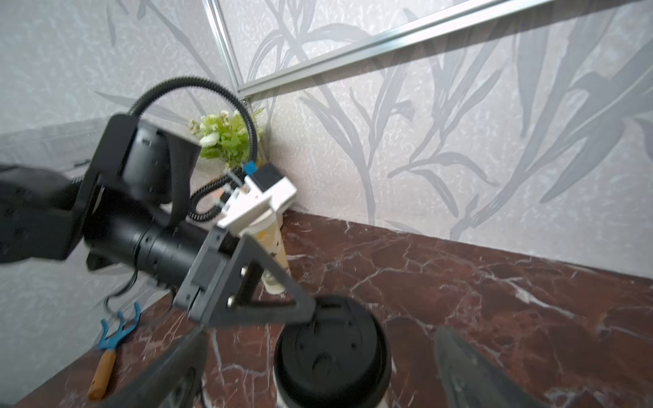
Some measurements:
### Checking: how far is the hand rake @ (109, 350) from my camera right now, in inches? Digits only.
17.4

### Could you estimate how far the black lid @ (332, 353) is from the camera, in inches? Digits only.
6.5

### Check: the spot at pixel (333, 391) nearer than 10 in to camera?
Yes.

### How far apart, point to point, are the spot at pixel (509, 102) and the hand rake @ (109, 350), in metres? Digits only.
0.835

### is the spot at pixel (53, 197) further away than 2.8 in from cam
Yes.

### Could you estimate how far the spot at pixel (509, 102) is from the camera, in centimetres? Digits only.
37.8

